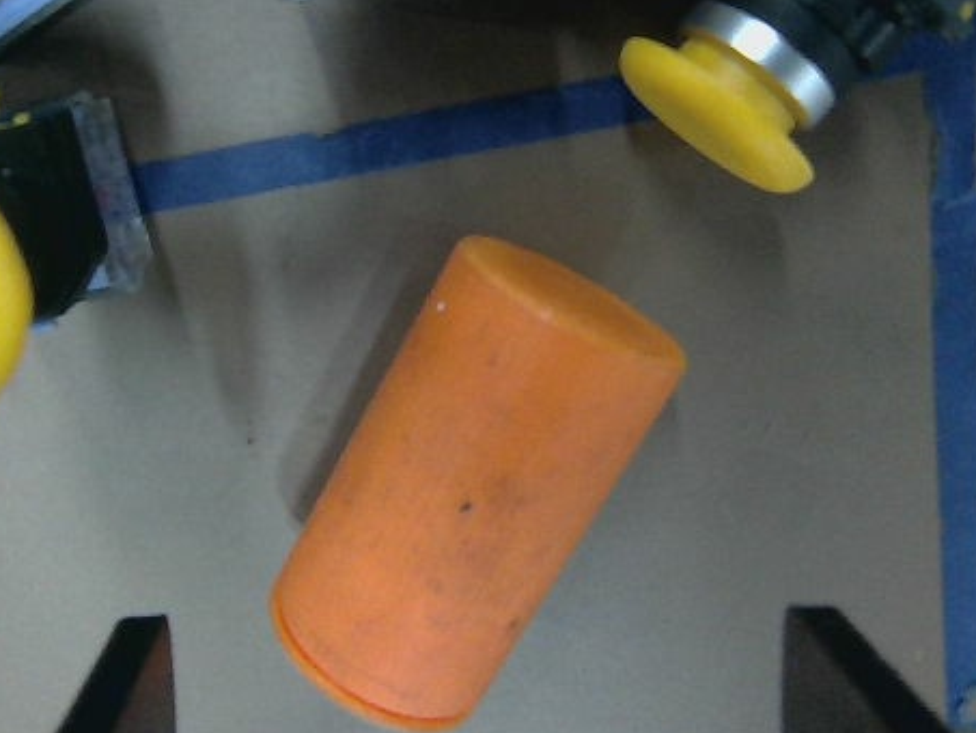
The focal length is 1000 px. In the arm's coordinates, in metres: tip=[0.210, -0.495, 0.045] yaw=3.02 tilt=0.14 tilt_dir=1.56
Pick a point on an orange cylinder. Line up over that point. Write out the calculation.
Orange cylinder: pixel (475, 486)
Going straight down, the gripper lands at: (463, 596)
Error right in the image ≈ 0.003 m
Error up in the image ≈ 0.020 m
Image right, in the arm's axes = (cos(yaw), sin(yaw)) = (cos(3.02), sin(3.02)) = (-0.993, 0.121)
Image up, in the arm's axes = (-sin(yaw), cos(yaw)) = (-0.121, -0.993)
Move = error right × image right + error up × image up = 0.003 × (-0.993, 0.121) + 0.020 × (-0.121, -0.993) = (-0.005, -0.019) m
Goal = tip + move = (0.210, -0.495) + (-0.005, -0.019) = (0.205, -0.514) m
Length of the move = √((-0.005)² + (-0.019)²) = 0.01965 m
Lined up before the move (within 0.02 m)? 0.01965 < 0.02, so yes
